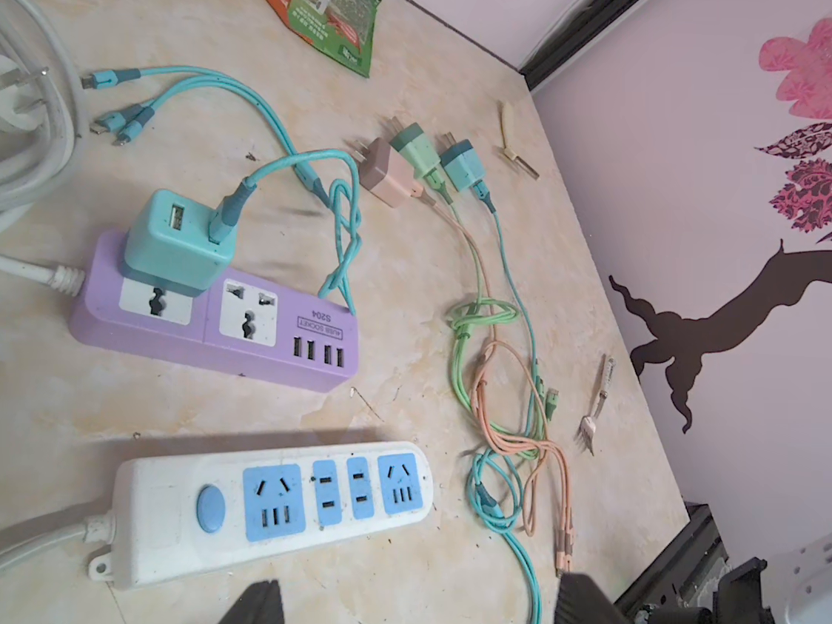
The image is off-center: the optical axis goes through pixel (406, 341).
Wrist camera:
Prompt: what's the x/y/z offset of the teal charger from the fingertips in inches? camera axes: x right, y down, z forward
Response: -4.2, -3.4, 5.2

